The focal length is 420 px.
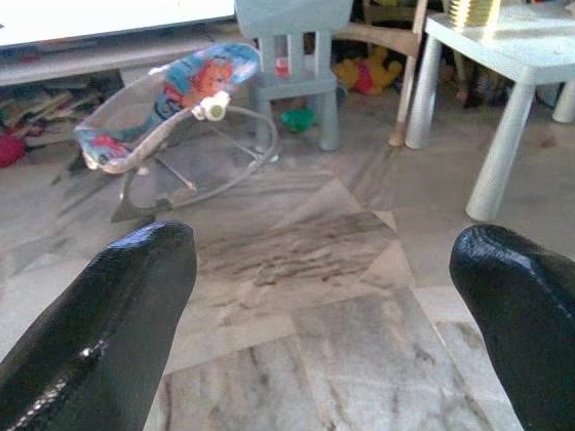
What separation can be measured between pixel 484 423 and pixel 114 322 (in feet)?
2.97

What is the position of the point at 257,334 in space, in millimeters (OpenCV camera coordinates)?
(-69, 274, 965)

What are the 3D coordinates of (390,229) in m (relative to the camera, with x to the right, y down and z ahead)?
(0.300, 0.041, 1.205)

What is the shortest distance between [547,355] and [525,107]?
1.10 meters

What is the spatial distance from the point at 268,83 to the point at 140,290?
137.2 cm

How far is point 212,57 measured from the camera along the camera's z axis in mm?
1509

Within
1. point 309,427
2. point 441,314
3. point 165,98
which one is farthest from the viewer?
point 165,98

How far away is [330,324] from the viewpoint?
0.97 metres

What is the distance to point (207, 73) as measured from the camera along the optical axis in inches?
58.58

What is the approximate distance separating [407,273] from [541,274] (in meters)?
1.04

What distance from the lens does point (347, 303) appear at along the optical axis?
101.4 cm

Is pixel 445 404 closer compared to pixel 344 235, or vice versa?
pixel 445 404

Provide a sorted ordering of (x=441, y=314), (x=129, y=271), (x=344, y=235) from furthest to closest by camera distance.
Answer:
1. (x=344, y=235)
2. (x=441, y=314)
3. (x=129, y=271)

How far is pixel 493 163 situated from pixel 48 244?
1285 millimetres

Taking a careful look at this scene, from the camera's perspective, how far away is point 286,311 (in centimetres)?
100.8

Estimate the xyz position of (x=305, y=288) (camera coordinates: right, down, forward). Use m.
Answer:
(0.046, 0.186, 1.057)

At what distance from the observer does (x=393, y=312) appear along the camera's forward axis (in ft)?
3.22

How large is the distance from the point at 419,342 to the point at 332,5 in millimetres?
968

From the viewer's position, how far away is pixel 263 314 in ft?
3.30

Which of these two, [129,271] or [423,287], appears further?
[423,287]

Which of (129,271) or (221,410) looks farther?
(221,410)

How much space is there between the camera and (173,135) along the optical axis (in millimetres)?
1273

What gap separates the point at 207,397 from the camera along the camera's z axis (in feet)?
2.82
